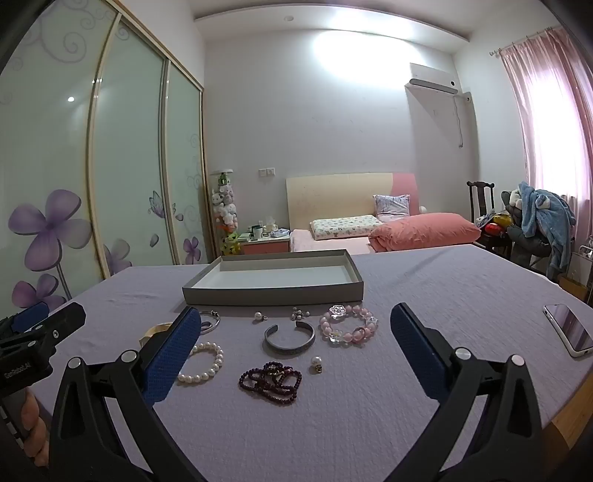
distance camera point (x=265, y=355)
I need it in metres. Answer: 0.25
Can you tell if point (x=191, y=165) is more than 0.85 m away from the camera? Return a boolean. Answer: true
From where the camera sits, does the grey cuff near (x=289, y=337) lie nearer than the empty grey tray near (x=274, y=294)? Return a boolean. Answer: true
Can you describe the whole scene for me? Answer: A gripper with blue pads reaches over a surface covered in a pale purple cloth, where several pieces of jewellery lie in front of a shallow open tray. Behind it is a bedroom with a bed, a pink curtain and a chair piled with things. Sliding doors decorated with purple flowers stand on the left, and an air conditioner hangs on the wall.
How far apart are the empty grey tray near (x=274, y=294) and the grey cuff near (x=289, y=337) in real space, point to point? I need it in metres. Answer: 0.09
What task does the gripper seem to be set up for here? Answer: Sorting or packing jewellery
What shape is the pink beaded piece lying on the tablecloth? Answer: A round ring
